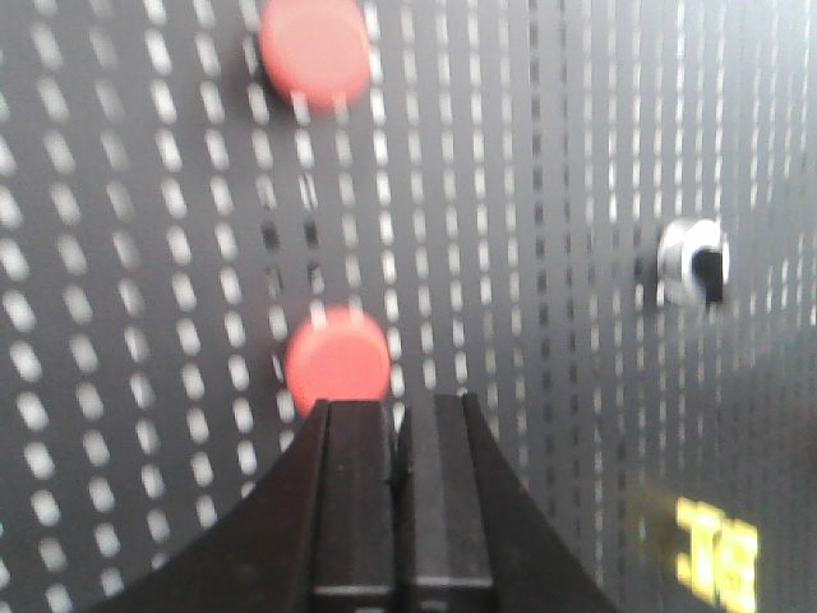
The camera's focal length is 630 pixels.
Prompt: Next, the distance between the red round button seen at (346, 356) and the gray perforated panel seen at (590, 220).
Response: Measured point to point, the red round button seen at (346, 356) and the gray perforated panel seen at (590, 220) are 150 mm apart.

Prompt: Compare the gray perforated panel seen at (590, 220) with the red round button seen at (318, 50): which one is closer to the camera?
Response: For the gray perforated panel seen at (590, 220) versus the red round button seen at (318, 50), closer to the camera is the red round button.

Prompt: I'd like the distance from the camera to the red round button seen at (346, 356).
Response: From the lens, the red round button seen at (346, 356) is about 227 mm away.

